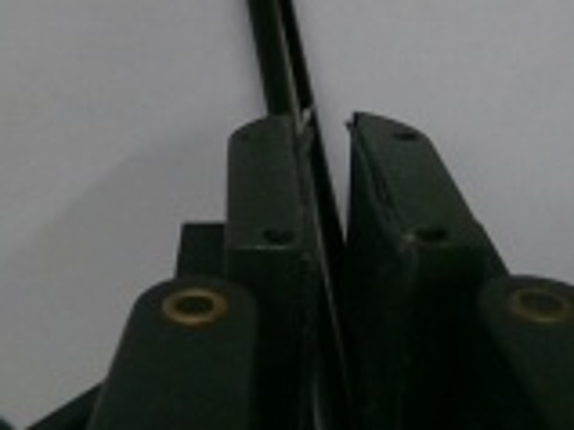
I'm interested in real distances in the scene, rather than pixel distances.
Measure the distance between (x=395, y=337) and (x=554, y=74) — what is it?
65 millimetres

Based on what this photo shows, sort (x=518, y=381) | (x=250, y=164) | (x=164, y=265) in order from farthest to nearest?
(x=164, y=265) → (x=250, y=164) → (x=518, y=381)

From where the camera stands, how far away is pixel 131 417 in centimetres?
5.8

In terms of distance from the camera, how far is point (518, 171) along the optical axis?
119 millimetres

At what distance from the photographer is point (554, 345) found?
2.63 inches

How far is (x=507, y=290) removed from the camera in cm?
7.4

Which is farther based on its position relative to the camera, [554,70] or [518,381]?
[554,70]

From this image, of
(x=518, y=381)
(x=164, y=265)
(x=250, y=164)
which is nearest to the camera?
(x=518, y=381)

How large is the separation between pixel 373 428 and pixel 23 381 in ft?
0.159

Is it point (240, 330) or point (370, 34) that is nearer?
point (240, 330)

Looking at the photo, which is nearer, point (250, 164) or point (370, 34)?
point (250, 164)

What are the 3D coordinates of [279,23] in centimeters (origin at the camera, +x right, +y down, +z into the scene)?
(-0.1, -3.0, 12.2)

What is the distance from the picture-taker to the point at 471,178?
0.119 meters

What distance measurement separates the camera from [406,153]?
88mm

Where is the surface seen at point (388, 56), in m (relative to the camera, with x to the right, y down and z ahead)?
(0.016, -0.025, 0.123)

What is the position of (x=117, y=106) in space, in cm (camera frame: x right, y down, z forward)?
(-2.6, -1.7, 11.8)

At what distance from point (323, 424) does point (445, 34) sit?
0.216 feet

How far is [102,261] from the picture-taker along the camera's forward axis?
0.111m

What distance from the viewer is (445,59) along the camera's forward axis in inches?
4.88

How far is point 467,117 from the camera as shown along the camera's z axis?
4.77 inches

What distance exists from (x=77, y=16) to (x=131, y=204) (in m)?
0.033

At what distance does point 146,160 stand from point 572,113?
6.6 cm

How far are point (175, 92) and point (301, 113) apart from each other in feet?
0.072
